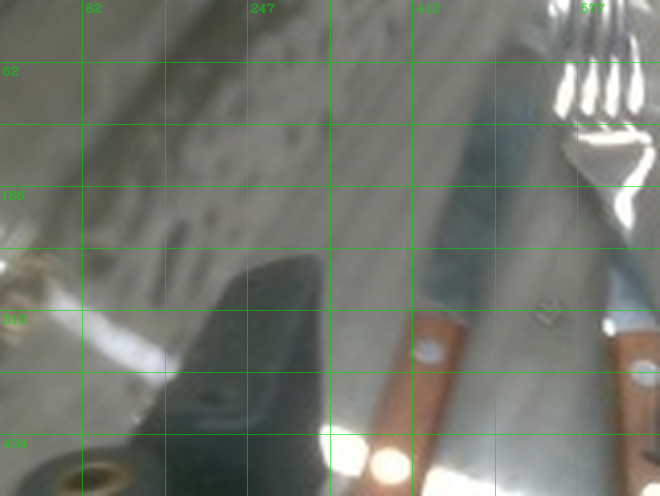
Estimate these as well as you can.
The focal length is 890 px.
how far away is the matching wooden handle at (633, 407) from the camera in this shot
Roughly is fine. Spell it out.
One hundred eighty-nine millimetres.
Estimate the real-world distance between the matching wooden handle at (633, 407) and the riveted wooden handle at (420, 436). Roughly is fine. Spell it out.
Forty-seven millimetres.
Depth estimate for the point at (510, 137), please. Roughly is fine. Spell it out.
Two hundred thirty-eight millimetres.
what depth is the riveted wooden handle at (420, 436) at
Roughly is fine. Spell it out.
One hundred ninety-five millimetres.
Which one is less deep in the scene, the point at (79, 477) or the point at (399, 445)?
The point at (79, 477).
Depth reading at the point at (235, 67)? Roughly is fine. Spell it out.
Two hundred forty-nine millimetres.
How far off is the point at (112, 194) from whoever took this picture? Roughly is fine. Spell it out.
Two hundred twenty-seven millimetres.
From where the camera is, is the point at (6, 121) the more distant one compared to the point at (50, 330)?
Nope.
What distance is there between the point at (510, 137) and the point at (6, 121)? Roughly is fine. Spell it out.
One hundred twenty-six millimetres.
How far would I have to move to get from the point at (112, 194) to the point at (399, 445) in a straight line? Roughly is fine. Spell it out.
Ninety-five millimetres.
